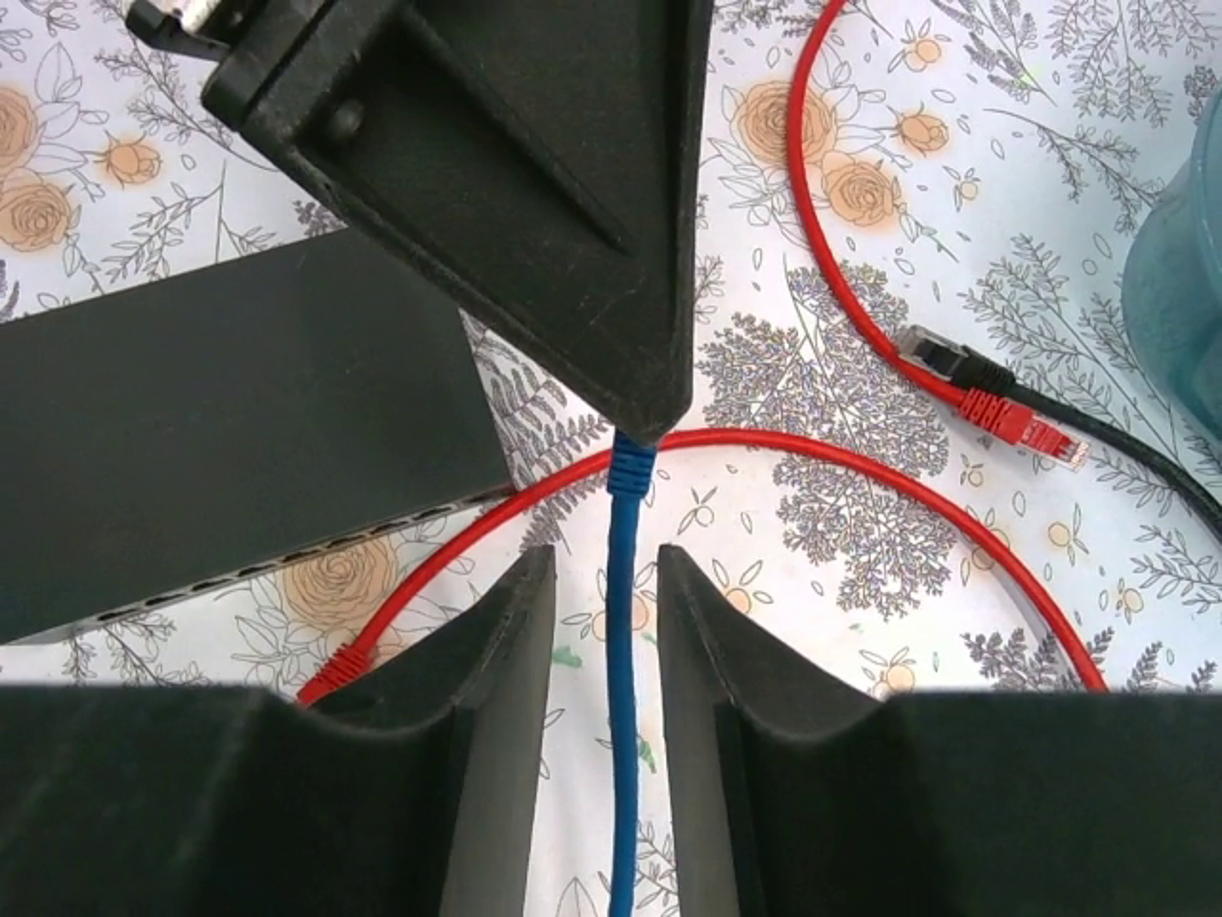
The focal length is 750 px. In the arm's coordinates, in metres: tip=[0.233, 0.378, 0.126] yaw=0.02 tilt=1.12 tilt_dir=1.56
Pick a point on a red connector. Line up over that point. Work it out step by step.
Red connector: at (1016, 425)
Where the gripper would land: (591, 601)
Offset right in the image ≈ 0.143 m
Offset up in the image ≈ 0.057 m
Image right, in the arm's axes = (cos(yaw), sin(yaw)) = (cos(0.02), sin(0.02)) = (1.000, 0.020)
Image up, in the arm's axes = (-sin(yaw), cos(yaw)) = (-0.020, 1.000)
Move = offset right * image right + offset up * image up = 0.143 * (1.000, 0.020) + 0.057 * (-0.020, 1.000) = (0.142, 0.060) m
New position = tip + move = (0.233, 0.378) + (0.142, 0.060) = (0.375, 0.438) m
Distance to move = sqrt(0.142^2 + 0.060^2) = 0.154 m
Lined up before moving (within 0.02 m)? 0.154 >= 0.02, so no
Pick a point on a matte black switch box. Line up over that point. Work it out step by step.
Matte black switch box: at (210, 425)
Where the gripper would land: (591, 601)
Offset right in the image ≈ -0.120 m
Offset up in the image ≈ 0.051 m
Image right, in the arm's axes = (cos(yaw), sin(yaw)) = (cos(0.02), sin(0.02)) = (1.000, 0.020)
Image up, in the arm's axes = (-sin(yaw), cos(yaw)) = (-0.020, 1.000)
Move = offset right * image right + offset up * image up = -0.120 * (1.000, 0.020) + 0.051 * (-0.020, 1.000) = (-0.121, 0.049) m
New position = tip + move = (0.233, 0.378) + (-0.121, 0.049) = (0.112, 0.427) m
Distance to move = sqrt((-0.121)^2 + 0.049^2) = 0.131 m
Lined up before moving (within 0.02 m)? 0.131 >= 0.02, so no
